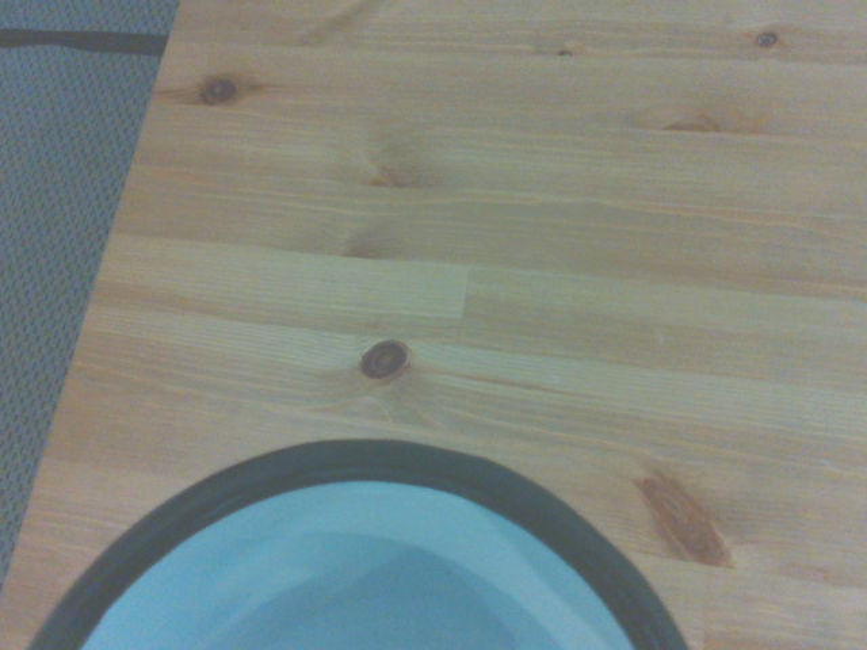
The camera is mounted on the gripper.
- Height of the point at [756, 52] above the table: 0 cm
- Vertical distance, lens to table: 42 cm
